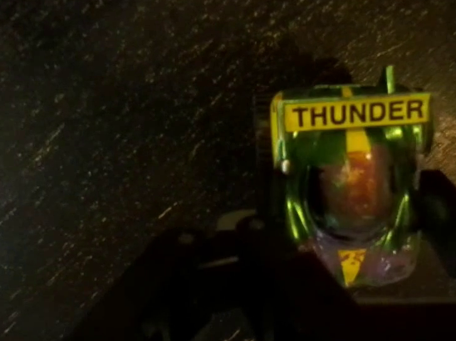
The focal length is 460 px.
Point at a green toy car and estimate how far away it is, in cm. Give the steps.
Location: (347, 132)
Opposite edges: (338, 85), (371, 285)
Size in pixels = √((371 − 338)² + (285 − 85)²) = 203 px
Actual size ≈ 7.2 cm
Depth = focal length × actual size / size in pixels = 460 × 7.2 / 203 = 16.3 cm
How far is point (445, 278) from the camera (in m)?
0.248
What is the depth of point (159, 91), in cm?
21.1
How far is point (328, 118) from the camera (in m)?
0.152
